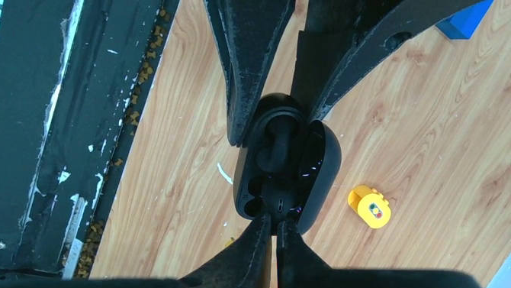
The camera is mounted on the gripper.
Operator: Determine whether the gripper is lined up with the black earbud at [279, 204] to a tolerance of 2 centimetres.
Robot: Yes.
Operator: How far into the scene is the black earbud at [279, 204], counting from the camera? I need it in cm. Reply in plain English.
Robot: From the viewpoint of this photo, the black earbud at [279, 204] is 14.4 centimetres away.
